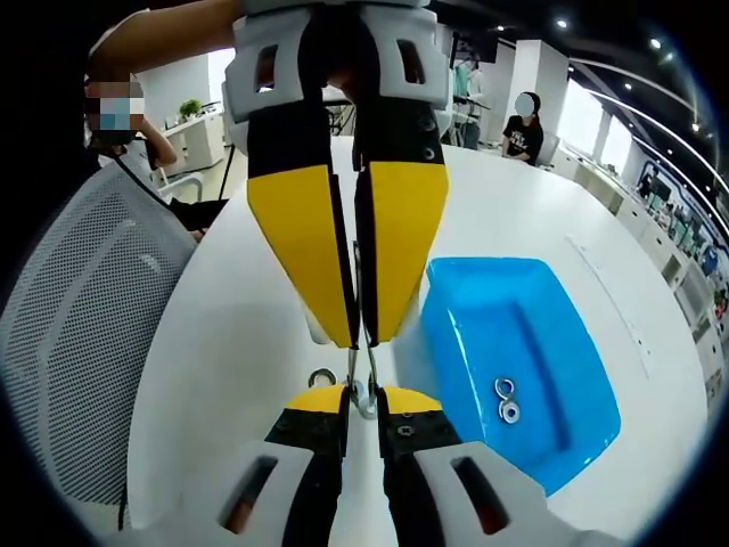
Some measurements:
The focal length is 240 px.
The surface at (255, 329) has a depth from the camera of 17 cm.
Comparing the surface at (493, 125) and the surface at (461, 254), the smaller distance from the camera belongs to the surface at (461, 254).
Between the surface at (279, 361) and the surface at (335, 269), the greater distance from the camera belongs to the surface at (279, 361).
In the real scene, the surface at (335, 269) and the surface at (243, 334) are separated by 15 cm, point to point.
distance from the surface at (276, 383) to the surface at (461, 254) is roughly 22 cm
